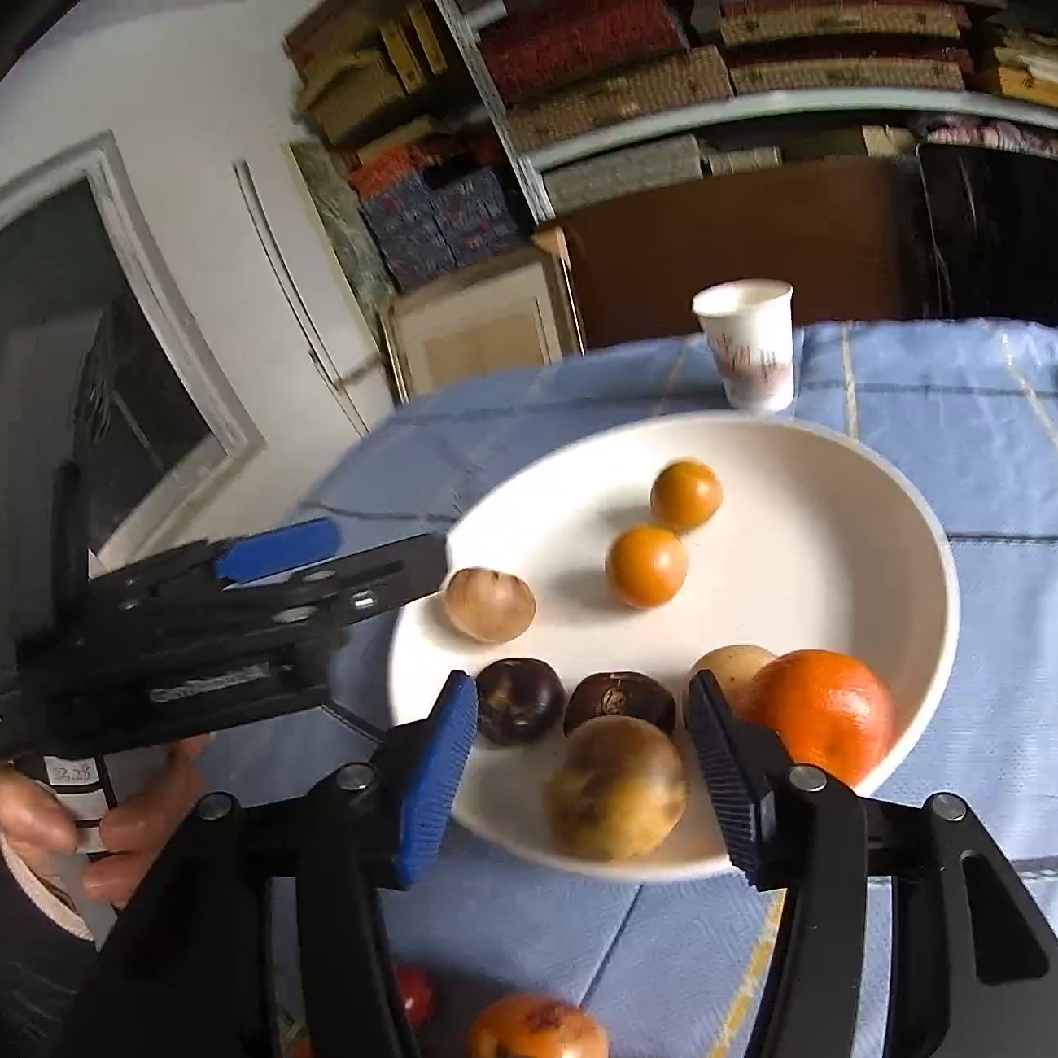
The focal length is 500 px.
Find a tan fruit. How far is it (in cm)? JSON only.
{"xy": [490, 605], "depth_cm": 22.8}
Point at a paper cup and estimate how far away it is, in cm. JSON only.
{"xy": [751, 340], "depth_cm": 30.6}
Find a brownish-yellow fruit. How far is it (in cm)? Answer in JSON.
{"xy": [618, 785], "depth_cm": 12.8}
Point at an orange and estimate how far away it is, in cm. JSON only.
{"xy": [822, 714], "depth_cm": 11.6}
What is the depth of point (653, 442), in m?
0.303
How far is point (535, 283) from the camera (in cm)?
112.6
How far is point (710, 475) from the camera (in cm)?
25.0
